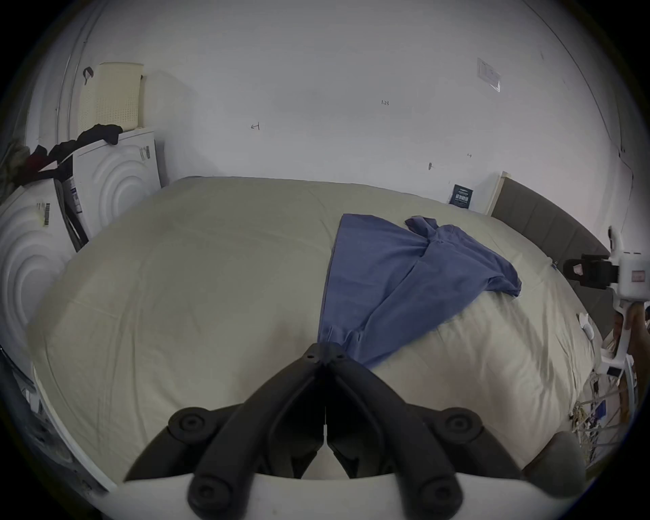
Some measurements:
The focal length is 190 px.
What's the range from the camera to pixel <382, 236> (centimetres)? Answer in a sentence. Pixel <382, 236> sits about 45.0 cm away.
So how far is pixel <276, 302> from pixel <198, 330> (centimetres)? Tell me briefly. Just about 12.0 cm.
Need to know if pixel <276, 302> is further from the camera than pixel <358, 351>. Return a boolean. true
In terms of depth, which comes first from the camera: pixel <164, 218> or pixel <475, 153>? Answer in a sentence. I'd say pixel <164, 218>.
